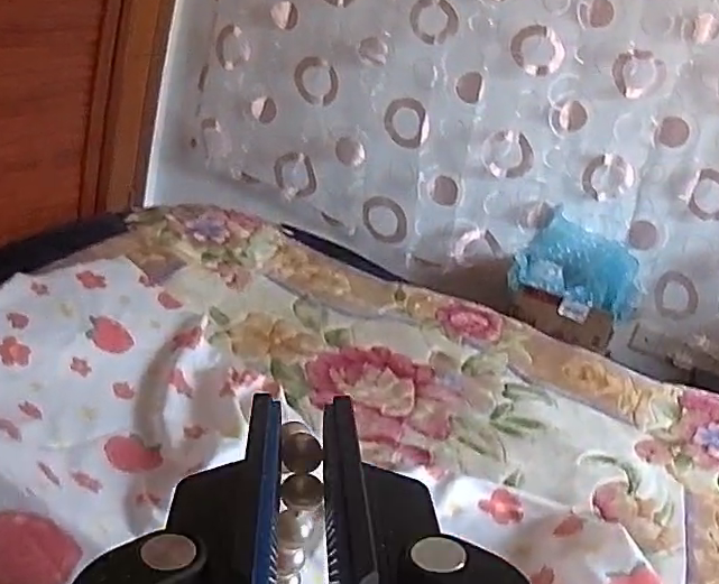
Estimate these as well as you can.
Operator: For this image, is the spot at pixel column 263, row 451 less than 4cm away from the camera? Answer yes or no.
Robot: no
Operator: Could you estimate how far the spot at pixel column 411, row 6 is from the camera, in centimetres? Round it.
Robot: 192cm
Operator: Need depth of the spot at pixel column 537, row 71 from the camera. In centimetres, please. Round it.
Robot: 187cm
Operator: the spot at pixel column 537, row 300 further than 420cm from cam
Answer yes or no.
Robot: no
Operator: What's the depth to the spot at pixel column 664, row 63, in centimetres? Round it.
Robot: 173cm
